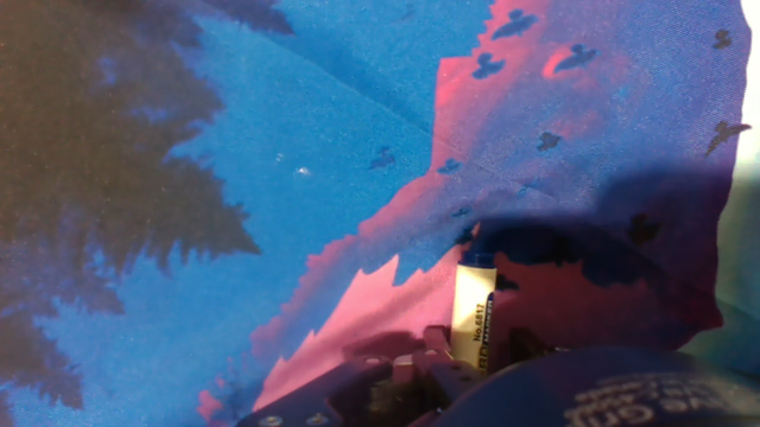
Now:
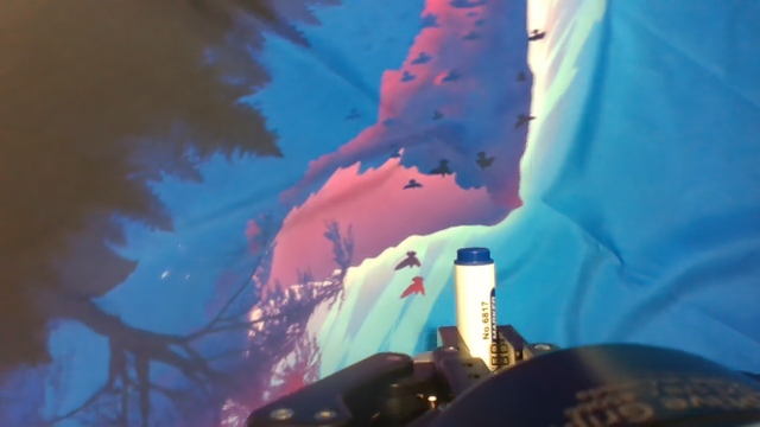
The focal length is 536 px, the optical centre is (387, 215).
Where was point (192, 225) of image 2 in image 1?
[115, 391]
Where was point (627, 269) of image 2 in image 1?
out of view
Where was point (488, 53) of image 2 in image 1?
out of view
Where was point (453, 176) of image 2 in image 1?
[578, 265]
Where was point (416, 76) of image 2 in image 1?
[504, 63]
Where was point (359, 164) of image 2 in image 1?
[396, 261]
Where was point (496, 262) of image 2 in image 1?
out of view
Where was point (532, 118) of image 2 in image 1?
[745, 127]
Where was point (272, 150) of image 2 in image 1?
[238, 240]
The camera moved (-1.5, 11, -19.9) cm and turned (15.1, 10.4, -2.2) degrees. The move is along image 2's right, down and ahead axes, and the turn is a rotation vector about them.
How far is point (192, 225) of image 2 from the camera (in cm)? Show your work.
In image 1: (115, 391)
Lens distortion: small
Corrected for the turn = (115, 391) rotated by (-15.1, -10.4, 2.2) degrees = (-88, 589)
Shift in y = 589 - 225 = 364 px
Pixels from centre = 589 - 215 = 374 px
Depth = (focal length × move down - pixels from centre × move ahead) / shift = (536 × 11 - 374 × (-19.9)) / 364 = (5896 - (-7442.6)) / 364 = 13338.6 / 364 = 36.6 cm
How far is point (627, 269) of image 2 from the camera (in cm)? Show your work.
In image 1: out of view, so can't triangulate
Depth ≈ 42.6 cm
